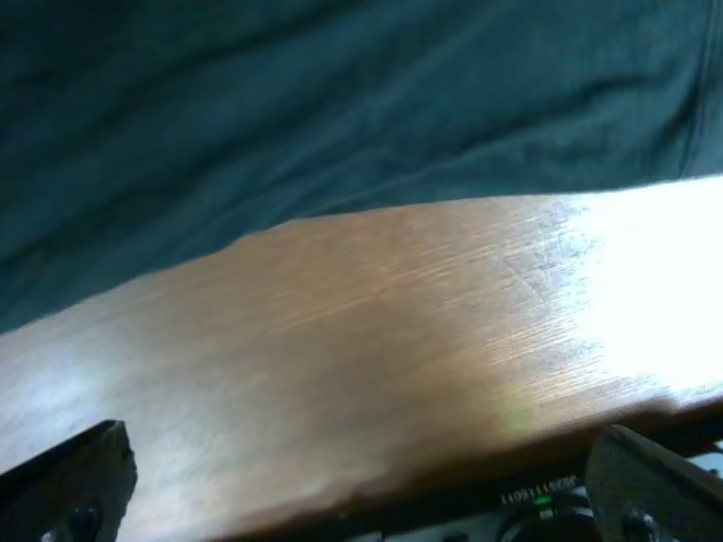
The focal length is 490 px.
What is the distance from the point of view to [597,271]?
25.0 centimetres

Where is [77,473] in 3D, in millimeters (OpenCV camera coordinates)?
(-45, 32, 76)

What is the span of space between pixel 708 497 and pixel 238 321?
0.767ft

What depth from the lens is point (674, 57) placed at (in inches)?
8.21

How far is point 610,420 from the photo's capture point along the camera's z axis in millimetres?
289

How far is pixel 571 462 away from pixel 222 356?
0.713ft

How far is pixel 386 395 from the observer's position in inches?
11.26

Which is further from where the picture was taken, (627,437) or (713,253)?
(713,253)

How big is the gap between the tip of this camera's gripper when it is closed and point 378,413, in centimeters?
20.3

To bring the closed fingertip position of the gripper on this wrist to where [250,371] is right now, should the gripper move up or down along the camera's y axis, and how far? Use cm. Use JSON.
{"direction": "down", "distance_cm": 2.3}

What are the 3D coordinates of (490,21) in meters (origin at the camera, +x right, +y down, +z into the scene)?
(0.055, -0.106, 0.206)

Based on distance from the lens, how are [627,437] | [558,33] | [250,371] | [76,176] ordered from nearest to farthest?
[627,437] < [558,33] < [76,176] < [250,371]

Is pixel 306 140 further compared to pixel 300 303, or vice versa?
pixel 300 303

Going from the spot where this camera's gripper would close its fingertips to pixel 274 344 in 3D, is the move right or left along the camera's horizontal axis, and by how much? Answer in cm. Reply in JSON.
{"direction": "left", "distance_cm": 4.8}

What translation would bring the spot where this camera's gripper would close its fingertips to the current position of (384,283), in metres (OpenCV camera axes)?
(0.013, -0.028, 0.162)

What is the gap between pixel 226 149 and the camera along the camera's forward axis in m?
0.23

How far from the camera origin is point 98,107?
224mm

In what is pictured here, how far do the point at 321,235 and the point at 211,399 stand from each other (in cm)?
12.6

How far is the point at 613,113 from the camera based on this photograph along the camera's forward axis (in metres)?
0.22

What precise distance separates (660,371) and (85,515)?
289 mm

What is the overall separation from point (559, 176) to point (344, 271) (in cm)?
11.5

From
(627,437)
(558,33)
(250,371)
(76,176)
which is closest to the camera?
(627,437)

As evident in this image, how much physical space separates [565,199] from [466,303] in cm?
7.2

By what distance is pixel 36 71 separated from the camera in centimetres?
21.9

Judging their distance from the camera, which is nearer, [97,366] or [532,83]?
[532,83]

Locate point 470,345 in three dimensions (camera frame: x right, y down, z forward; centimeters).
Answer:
(6.0, 4.1, 27.0)

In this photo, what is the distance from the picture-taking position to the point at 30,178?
23.7 cm
